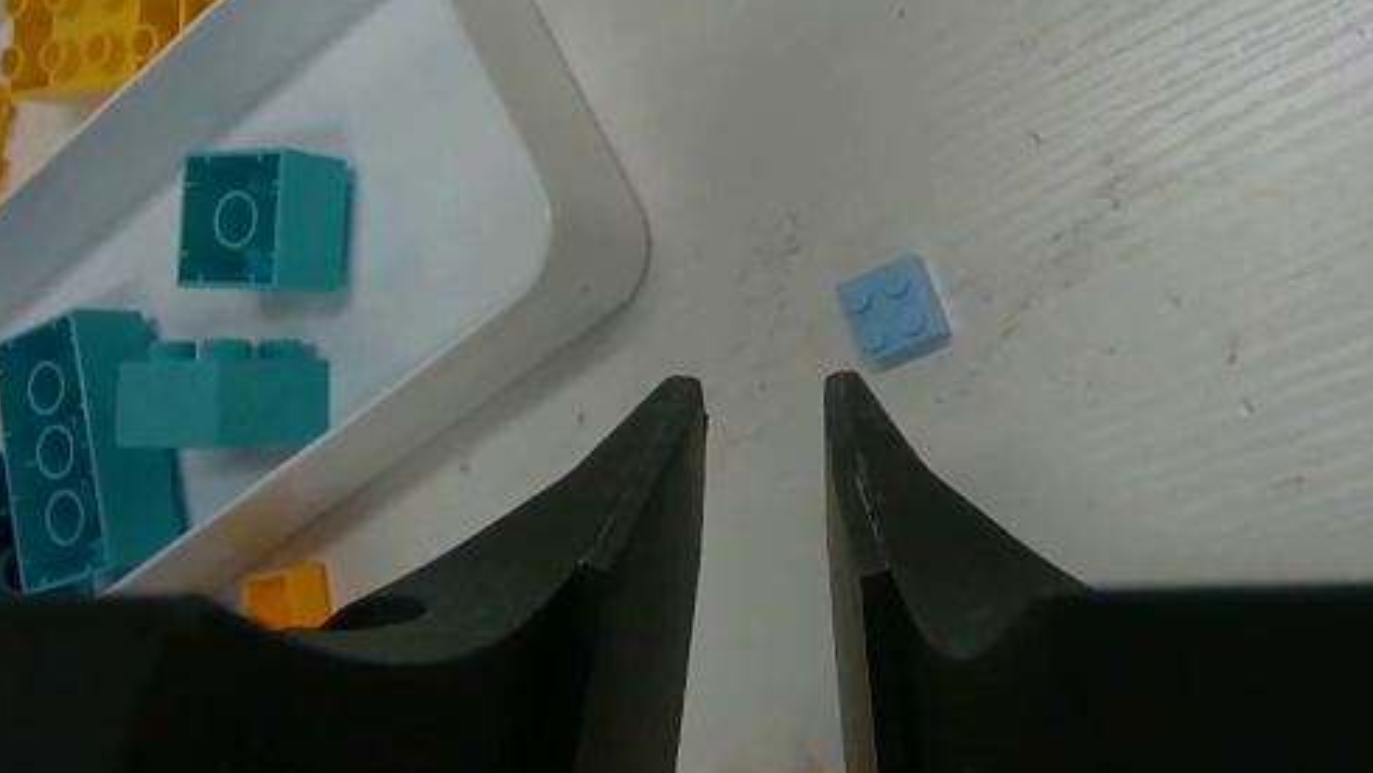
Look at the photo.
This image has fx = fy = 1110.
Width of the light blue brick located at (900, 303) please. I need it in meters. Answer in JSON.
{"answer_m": 0.018}
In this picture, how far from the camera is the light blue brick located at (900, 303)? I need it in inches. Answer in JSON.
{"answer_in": 8.1}
